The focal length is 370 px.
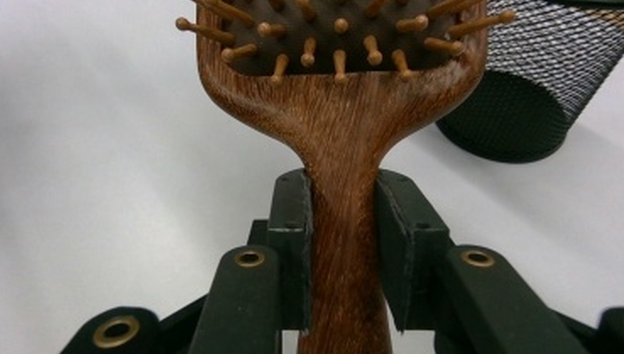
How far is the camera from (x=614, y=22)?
15.4 centimetres

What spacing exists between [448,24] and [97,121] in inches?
9.22

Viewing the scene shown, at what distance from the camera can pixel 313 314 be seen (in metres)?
0.08

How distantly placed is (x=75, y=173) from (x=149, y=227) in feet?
0.22

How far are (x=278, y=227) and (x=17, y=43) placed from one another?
35.0cm

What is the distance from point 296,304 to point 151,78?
249 millimetres

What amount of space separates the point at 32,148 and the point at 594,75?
12.52 inches

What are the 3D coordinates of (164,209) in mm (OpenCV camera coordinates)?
(-81, 18, 200)

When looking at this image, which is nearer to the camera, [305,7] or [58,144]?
[305,7]

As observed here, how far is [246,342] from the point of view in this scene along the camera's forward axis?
49 mm

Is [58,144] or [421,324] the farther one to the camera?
[58,144]

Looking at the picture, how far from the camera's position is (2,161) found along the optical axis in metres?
0.22

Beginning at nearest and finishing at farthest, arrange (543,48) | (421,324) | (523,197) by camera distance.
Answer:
(421,324) < (543,48) < (523,197)

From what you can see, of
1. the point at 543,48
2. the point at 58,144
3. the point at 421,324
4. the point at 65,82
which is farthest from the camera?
the point at 65,82

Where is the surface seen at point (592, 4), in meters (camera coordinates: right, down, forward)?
(0.110, -0.068, 0.144)

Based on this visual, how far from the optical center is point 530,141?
0.680ft

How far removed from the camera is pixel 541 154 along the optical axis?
217 millimetres

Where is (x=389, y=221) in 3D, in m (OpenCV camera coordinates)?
(0.017, 0.010, 0.080)

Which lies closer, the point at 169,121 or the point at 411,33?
the point at 411,33

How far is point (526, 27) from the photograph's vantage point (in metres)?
0.16

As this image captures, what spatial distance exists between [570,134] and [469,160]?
7.3cm

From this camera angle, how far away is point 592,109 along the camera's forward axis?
0.25 m

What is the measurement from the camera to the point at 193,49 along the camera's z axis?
294 mm
